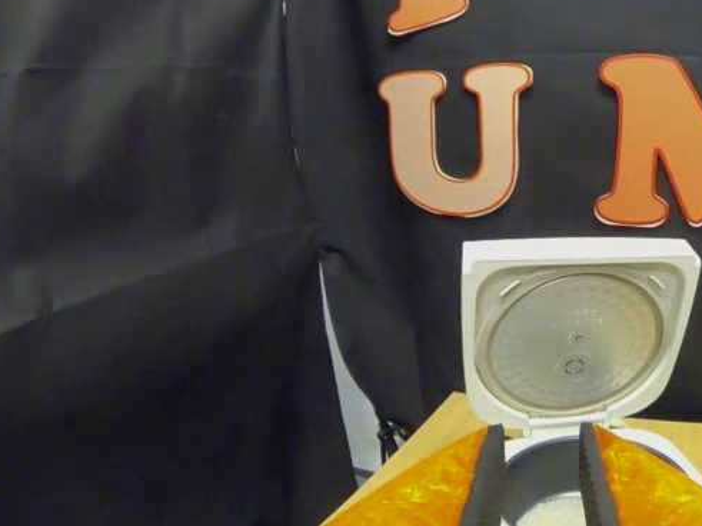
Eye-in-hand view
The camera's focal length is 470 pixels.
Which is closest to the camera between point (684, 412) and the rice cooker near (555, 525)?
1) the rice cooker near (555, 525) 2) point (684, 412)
1) the rice cooker near (555, 525)
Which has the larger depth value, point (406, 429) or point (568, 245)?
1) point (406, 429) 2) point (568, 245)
1) point (406, 429)
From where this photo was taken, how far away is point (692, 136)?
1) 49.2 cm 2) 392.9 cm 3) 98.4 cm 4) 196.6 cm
1) 49.2 cm
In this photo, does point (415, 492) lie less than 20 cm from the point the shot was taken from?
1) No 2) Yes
2) Yes
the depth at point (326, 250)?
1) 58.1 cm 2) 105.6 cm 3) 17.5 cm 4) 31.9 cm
2) 105.6 cm
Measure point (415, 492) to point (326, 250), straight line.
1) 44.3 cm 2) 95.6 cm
2) 95.6 cm
